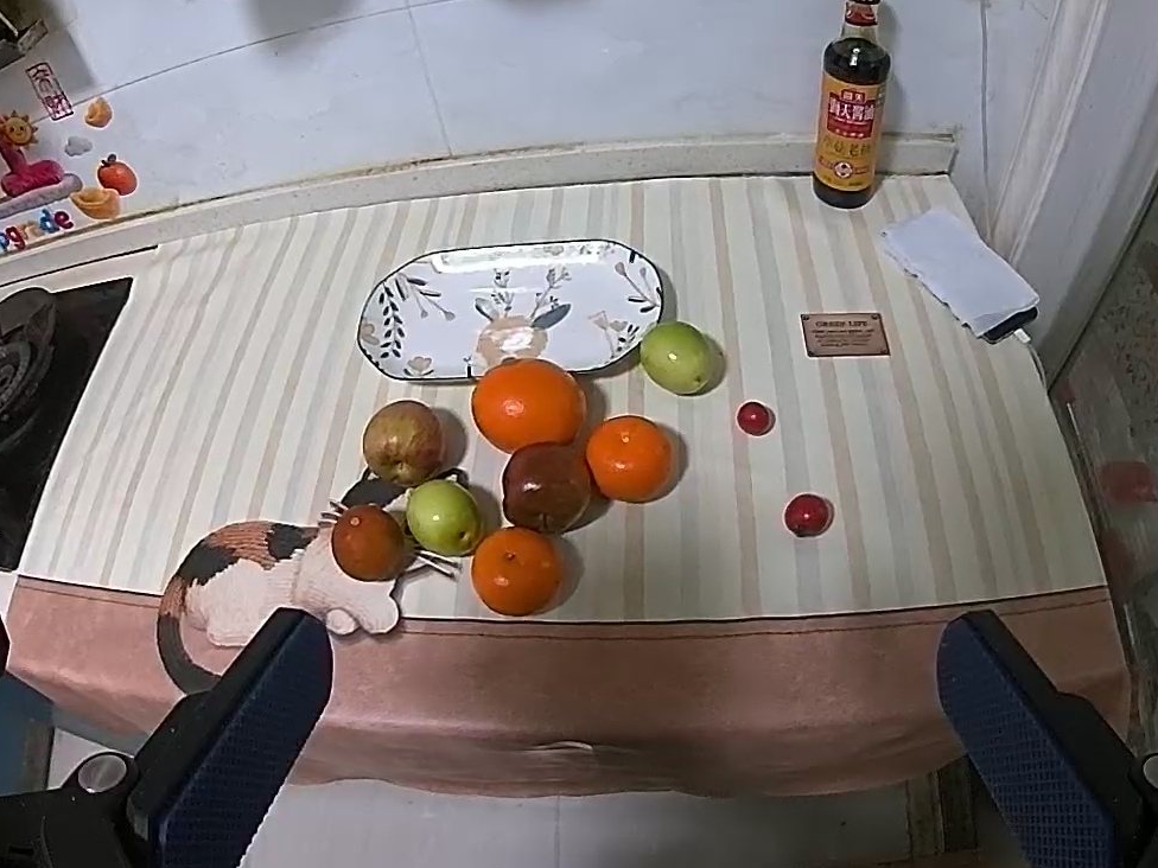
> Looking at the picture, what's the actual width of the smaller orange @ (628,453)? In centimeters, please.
approx. 6.2 cm
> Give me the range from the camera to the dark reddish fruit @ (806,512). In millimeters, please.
approx. 513 mm
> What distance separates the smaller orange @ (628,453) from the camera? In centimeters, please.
approx. 51.9 cm
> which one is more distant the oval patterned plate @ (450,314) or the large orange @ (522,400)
the oval patterned plate
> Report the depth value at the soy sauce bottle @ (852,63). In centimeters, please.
approx. 58.9 cm
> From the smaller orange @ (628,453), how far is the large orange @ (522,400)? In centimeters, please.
approx. 8.7 cm
